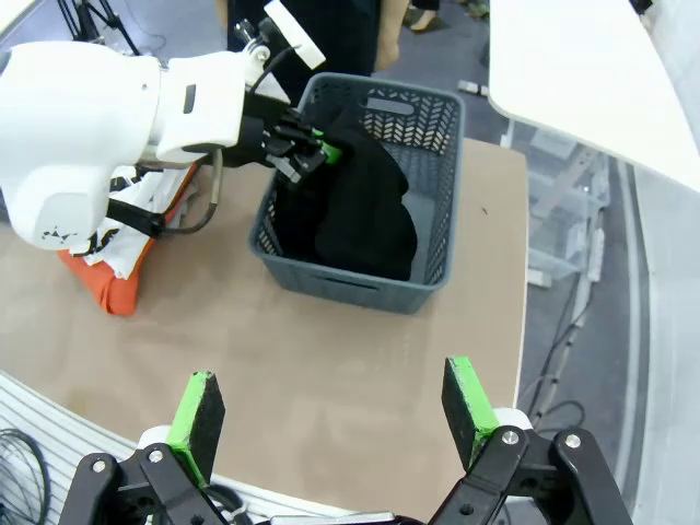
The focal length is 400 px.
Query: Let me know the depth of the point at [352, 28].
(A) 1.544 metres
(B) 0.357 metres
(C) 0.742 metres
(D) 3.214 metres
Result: (C) 0.742 metres
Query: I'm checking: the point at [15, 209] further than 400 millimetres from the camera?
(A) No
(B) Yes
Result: (A) No
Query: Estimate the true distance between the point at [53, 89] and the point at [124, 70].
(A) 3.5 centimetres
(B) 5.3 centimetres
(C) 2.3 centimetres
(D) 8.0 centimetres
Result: (B) 5.3 centimetres
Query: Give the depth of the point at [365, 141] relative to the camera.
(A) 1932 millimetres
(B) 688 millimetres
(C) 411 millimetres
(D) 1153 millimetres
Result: (C) 411 millimetres
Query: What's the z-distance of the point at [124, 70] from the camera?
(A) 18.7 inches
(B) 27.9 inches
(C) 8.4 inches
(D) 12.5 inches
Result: (C) 8.4 inches
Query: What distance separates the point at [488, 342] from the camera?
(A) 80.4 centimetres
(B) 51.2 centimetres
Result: (B) 51.2 centimetres
